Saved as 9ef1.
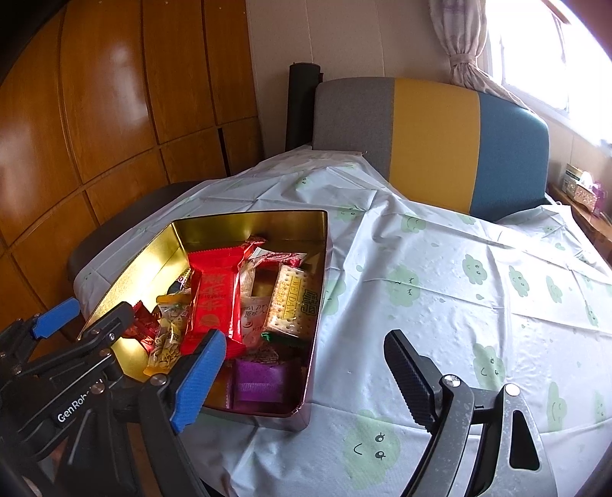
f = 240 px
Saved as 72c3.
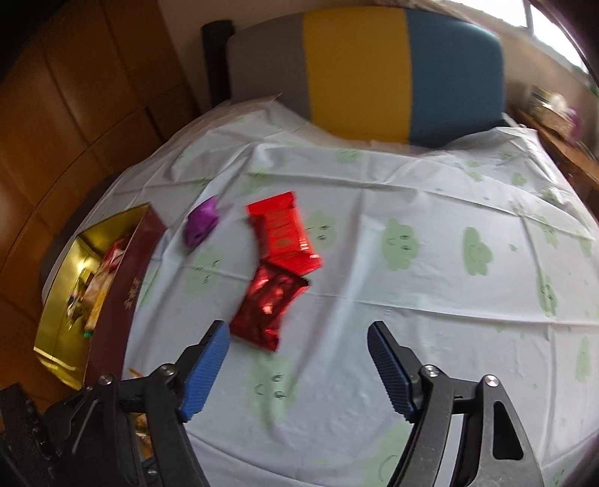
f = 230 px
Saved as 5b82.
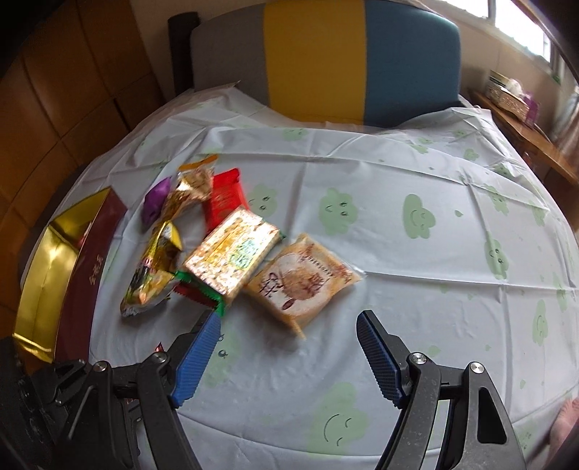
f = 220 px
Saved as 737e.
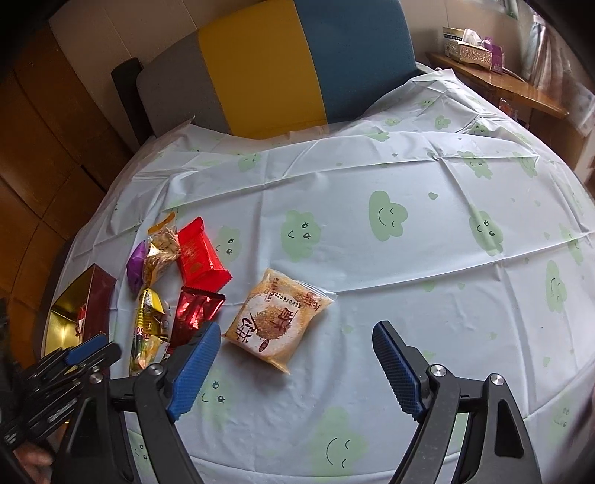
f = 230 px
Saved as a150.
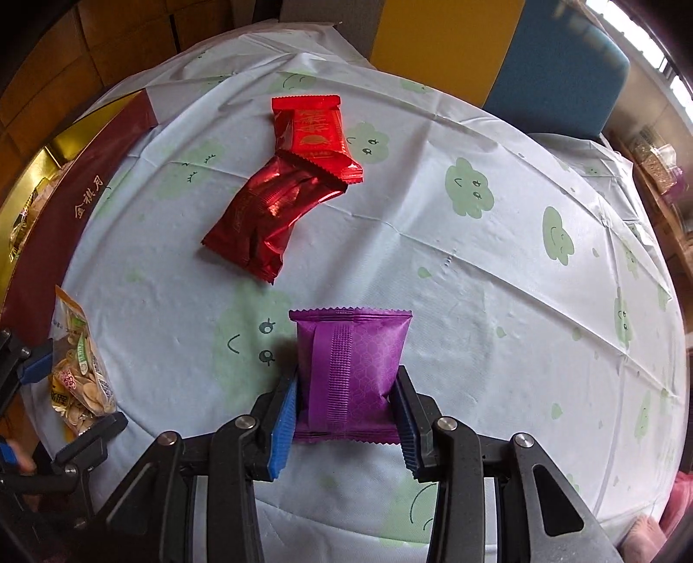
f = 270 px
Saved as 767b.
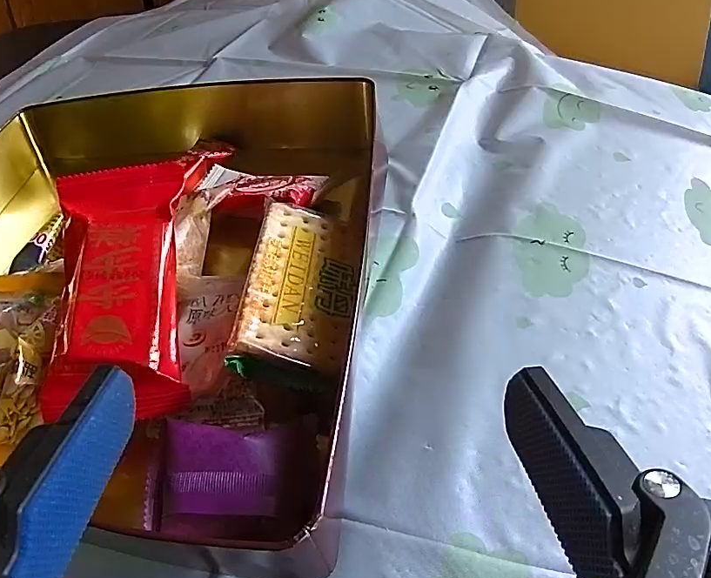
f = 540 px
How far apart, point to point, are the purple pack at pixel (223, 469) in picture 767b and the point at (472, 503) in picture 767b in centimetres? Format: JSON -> {"result_cm": 9.0}
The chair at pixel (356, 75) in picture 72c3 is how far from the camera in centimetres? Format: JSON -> {"result_cm": 58.0}
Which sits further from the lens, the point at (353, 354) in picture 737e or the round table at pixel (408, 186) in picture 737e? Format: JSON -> {"result": "round table at pixel (408, 186) in picture 737e"}
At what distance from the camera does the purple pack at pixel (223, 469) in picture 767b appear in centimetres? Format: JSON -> {"result_cm": 16.6}
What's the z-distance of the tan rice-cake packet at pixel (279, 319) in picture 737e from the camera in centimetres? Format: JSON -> {"result_cm": 18.1}
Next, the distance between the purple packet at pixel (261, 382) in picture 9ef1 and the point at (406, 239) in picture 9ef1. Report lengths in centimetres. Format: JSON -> {"result_cm": 29.0}
